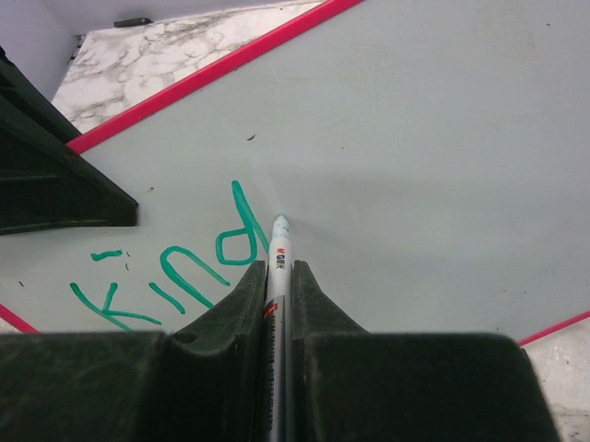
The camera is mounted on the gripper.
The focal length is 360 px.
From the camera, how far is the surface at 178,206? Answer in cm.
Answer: Roughly 16.9 cm from the viewpoint.
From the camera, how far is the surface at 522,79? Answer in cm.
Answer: Roughly 16.0 cm from the viewpoint.
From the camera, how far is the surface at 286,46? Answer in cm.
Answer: Roughly 13.9 cm from the viewpoint.
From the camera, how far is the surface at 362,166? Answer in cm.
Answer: Roughly 17.1 cm from the viewpoint.
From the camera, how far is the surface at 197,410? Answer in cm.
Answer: Roughly 5.0 cm from the viewpoint.
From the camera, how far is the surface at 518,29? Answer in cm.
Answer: Roughly 14.9 cm from the viewpoint.
